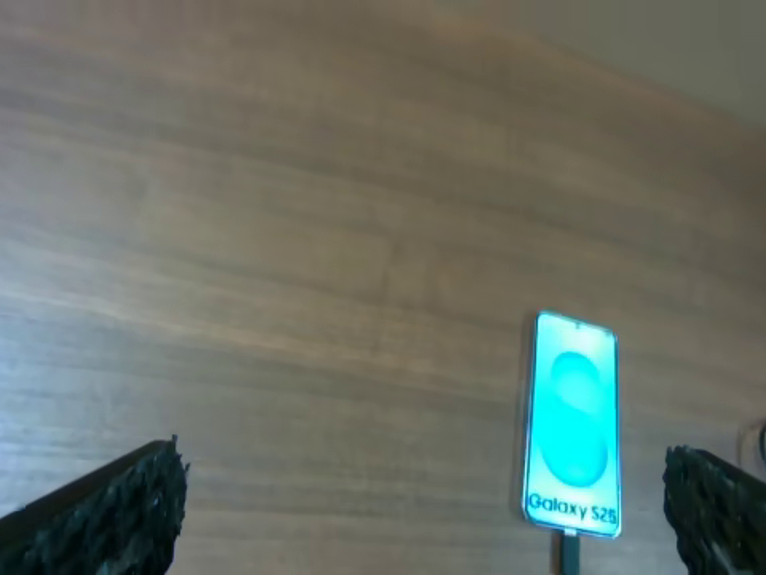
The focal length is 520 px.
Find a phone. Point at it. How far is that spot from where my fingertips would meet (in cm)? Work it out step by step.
Where the fingertips would meet: at (430, 472), depth ≈ 9.5 cm
Phone: at (573, 462), depth ≈ 34.3 cm
Ahead = object depth - fingertip depth = 34.3 - 9.5 = 24.8 cm
Right of the fingertips ≈ 9.3 cm
Down from the fingertips ≈ 8.1 cm
Distance = √(ahead² + right² + down²) = √(24.8² + 9.3² + 8.1²) = 27.7 cm
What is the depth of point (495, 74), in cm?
49.2
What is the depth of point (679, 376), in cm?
41.6
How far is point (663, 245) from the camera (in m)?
0.474
